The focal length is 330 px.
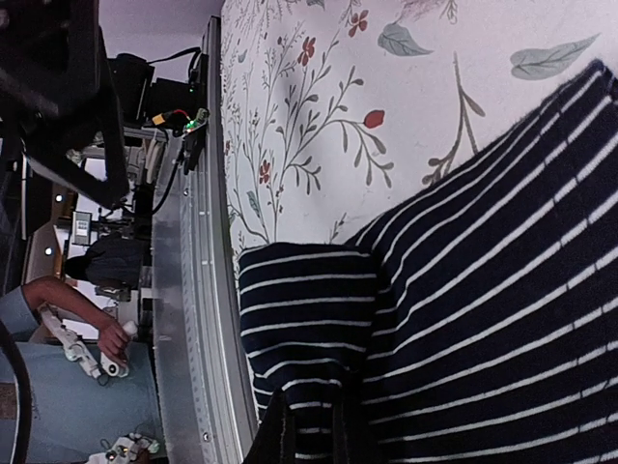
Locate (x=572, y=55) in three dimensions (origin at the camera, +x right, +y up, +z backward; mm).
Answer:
(64, 43, -55)

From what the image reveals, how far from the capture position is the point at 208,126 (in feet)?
1.152

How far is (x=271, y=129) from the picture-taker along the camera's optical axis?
19.6cm

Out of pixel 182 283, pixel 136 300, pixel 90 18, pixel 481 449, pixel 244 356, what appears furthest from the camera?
pixel 136 300

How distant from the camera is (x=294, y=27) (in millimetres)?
187

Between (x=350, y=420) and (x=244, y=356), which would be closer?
(x=350, y=420)

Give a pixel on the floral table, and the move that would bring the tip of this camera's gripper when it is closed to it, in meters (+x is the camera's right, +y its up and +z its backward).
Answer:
(319, 116), offset (0.003, 0.106, -0.058)

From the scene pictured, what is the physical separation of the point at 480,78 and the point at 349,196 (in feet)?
0.217

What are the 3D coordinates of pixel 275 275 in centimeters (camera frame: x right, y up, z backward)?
(-1.0, -1.3, -9.7)

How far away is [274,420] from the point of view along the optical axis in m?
0.071

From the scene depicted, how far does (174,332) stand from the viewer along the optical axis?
0.419m

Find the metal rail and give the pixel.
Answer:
(188,320)

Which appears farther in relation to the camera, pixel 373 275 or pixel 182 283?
pixel 182 283

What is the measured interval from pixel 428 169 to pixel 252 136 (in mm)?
157

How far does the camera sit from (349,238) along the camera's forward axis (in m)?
0.125

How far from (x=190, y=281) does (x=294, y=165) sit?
22.5 centimetres

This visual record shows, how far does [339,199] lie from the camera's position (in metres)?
0.133

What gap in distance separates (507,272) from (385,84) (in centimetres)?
8.2

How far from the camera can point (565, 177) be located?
0.054 m

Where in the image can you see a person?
(58, 388)
